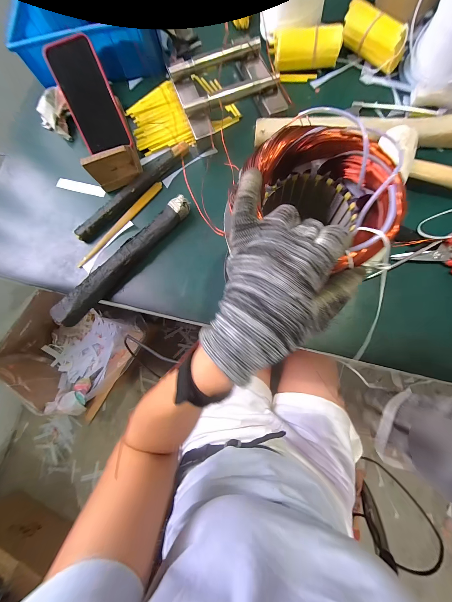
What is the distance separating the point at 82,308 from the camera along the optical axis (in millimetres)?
358

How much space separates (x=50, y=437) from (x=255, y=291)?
132.1cm

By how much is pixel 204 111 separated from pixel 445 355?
1.837 feet

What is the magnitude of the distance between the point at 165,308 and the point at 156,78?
517mm

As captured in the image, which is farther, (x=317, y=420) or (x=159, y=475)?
(x=317, y=420)

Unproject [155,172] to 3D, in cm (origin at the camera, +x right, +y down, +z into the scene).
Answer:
(-13.1, -24.0, 41.0)

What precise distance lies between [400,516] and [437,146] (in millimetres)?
1210

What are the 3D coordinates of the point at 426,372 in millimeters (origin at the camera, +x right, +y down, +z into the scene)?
(287, 102, 315)

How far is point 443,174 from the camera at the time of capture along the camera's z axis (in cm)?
32.7

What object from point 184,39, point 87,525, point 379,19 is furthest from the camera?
point 184,39

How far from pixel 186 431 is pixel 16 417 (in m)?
1.22

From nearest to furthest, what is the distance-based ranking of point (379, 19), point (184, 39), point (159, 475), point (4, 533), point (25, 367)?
1. point (159, 475)
2. point (379, 19)
3. point (184, 39)
4. point (25, 367)
5. point (4, 533)

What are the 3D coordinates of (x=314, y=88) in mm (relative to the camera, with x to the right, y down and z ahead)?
(171, -412, 426)

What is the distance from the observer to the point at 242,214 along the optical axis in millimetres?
165

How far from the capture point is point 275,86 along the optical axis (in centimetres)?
40.2

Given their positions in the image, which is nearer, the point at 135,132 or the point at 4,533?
the point at 135,132

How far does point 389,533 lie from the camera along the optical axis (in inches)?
32.25

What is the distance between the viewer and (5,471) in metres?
1.00

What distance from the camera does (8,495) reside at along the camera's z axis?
1.06m

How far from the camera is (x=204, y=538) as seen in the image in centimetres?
19.9

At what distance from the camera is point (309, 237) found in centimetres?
15.3

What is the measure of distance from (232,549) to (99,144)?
0.59 meters

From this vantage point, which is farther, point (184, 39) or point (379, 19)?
point (184, 39)
